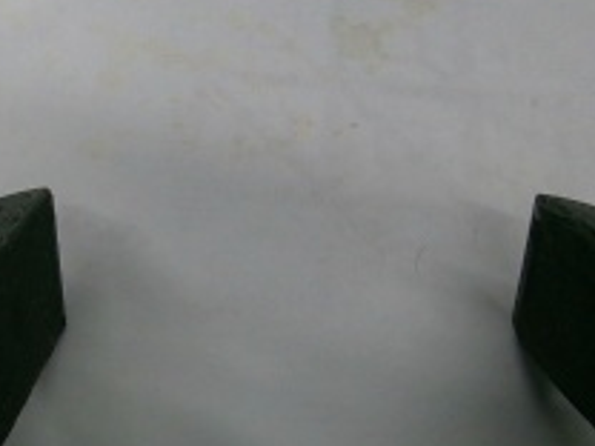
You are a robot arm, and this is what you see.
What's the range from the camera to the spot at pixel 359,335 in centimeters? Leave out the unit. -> 10.6
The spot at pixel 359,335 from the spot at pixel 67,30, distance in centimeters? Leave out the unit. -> 8.7
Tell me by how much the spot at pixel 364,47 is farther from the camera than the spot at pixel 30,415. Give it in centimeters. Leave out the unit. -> 4.1
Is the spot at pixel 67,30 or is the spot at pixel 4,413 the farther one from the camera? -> spot at pixel 67,30
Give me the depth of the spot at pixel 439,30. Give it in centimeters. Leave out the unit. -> 13.9
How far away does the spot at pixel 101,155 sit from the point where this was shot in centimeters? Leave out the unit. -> 11.5
